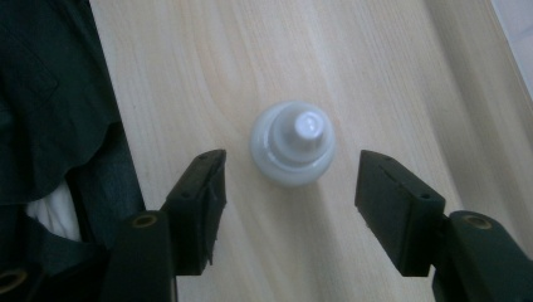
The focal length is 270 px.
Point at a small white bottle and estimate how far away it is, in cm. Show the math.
Pixel: (293, 134)
Opposite edges: (250, 143), (335, 143)
Apparent span = 335 - 250 = 85 px
True span ≈ 4.4 cm
Distance from the camera = focal length × true span / apparent span = 270 × 4.4 / 85 = 14.0 cm
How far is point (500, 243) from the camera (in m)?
0.06
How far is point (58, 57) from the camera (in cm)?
20.6
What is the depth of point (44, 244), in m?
0.19
